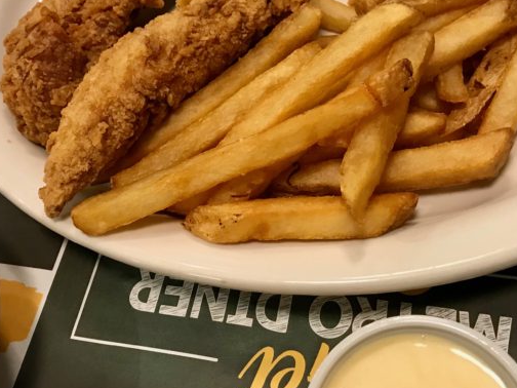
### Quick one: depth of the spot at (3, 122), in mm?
about 427 millimeters

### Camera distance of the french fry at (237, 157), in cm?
about 35.8 centimeters

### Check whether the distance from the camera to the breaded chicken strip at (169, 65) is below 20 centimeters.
no

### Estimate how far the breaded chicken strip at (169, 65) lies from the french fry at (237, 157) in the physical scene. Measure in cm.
about 5.4 centimeters

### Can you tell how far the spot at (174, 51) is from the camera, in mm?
about 393 millimeters

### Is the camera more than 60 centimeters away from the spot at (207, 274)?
no

